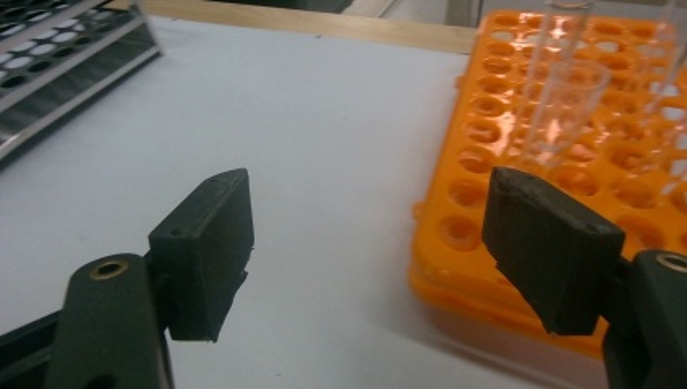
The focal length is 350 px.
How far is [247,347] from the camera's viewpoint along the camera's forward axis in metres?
0.169

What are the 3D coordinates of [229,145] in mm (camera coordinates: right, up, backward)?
(-86, 37, -268)

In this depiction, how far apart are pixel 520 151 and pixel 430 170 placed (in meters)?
0.068

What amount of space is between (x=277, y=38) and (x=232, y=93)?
0.343 feet

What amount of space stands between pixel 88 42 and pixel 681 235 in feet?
1.409

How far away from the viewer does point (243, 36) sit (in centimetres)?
38.7

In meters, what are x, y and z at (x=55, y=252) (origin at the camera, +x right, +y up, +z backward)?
(-0.176, -0.036, -0.215)

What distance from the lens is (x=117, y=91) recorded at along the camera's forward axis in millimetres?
331

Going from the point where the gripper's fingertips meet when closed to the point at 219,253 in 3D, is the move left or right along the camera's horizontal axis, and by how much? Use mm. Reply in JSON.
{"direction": "left", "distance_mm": 36}

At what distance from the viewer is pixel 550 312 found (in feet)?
0.254

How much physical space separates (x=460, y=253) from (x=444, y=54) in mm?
251

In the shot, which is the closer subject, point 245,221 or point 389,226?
point 245,221

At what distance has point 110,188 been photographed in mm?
247

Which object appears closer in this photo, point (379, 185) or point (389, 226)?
point (389, 226)

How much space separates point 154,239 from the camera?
0.226 ft

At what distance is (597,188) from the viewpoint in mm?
155

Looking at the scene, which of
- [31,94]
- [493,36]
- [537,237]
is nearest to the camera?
[537,237]

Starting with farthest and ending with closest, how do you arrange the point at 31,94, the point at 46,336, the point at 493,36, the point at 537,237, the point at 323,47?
the point at 323,47
the point at 31,94
the point at 493,36
the point at 537,237
the point at 46,336

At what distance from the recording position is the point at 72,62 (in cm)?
29.1

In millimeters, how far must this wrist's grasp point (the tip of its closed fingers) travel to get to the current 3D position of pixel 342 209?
107

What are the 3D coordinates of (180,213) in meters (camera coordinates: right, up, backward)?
(-0.036, -0.004, -0.077)

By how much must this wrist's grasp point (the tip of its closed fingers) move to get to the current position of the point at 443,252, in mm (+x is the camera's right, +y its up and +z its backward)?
(31, -17, -29)

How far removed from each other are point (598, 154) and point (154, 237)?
0.622 ft

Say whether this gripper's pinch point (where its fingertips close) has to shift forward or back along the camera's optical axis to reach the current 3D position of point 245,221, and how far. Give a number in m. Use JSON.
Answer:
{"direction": "back", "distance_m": 0.018}

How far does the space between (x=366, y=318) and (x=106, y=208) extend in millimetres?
189

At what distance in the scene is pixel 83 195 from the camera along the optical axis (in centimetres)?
24.5
